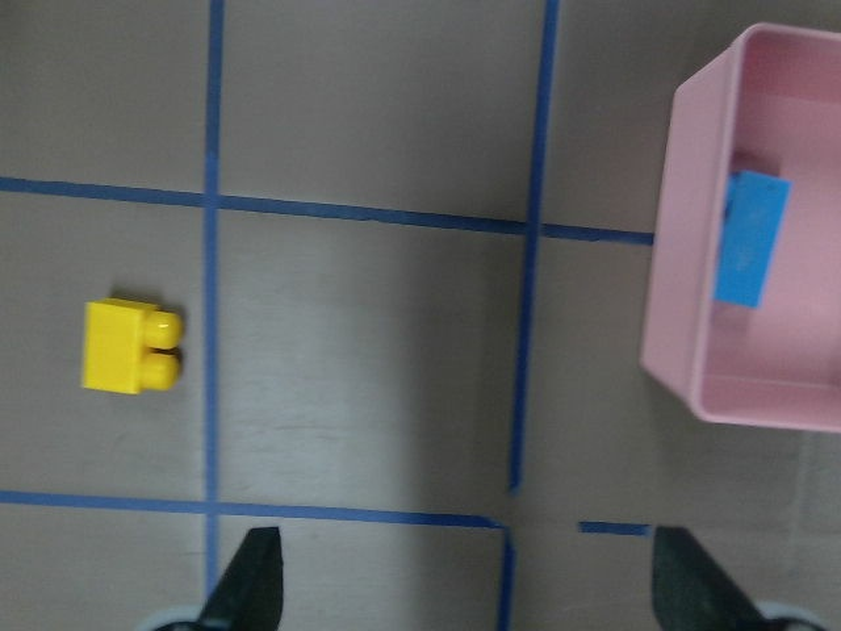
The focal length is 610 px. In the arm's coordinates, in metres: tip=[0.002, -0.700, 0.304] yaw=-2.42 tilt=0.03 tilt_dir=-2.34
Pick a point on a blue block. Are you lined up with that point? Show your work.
Blue block: at (757, 196)
Spot straight below the gripper: (430, 348)
Gap right in the image ≈ 0.233 m
Gap up in the image ≈ 0.107 m
Image right, in the arm's axes = (cos(yaw), sin(yaw)) = (cos(-2.42), sin(-2.42)) = (-0.751, -0.661)
Image up, in the arm's axes = (-sin(yaw), cos(yaw)) = (0.661, -0.751)
Move = gap right × image right + gap up × image up = 0.233 × (-0.751, -0.661) + 0.107 × (0.661, -0.751) = (-0.104, -0.234) m
New position = tip + move = (0.002, -0.700) + (-0.104, -0.234) = (-0.102, -0.934) m
Distance to move = √((-0.104)² + (-0.234)²) = 0.256 m
Lined up (within 0.02 m)? 0.256 ≥ 0.02, so no
